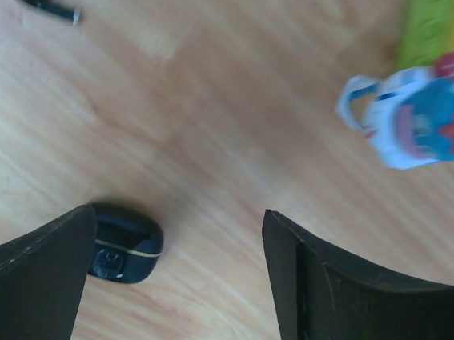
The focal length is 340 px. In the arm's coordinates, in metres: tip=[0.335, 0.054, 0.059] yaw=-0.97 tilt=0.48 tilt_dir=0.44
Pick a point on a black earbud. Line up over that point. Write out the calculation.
Black earbud: at (45, 6)
Spot straight below the gripper: (174, 172)
Gap right in the picture ≈ -0.055 m
Gap up in the picture ≈ 0.085 m
Picture right, in the arm's axes = (cos(yaw), sin(yaw)) = (cos(-0.97), sin(-0.97)) = (0.565, -0.825)
Picture up, in the arm's axes = (-sin(yaw), cos(yaw)) = (0.825, 0.565)
Move = gap right × picture right + gap up × picture up = -0.055 × (0.565, -0.825) + 0.085 × (0.825, 0.565) = (0.039, 0.093) m
Target = tip + move = (0.335, 0.054) + (0.039, 0.093) = (0.374, 0.147) m
Distance to move = √(0.039² + 0.093²) = 0.101 m
Lined up before moving (within 0.02 m)? 0.101 ≥ 0.02, so no
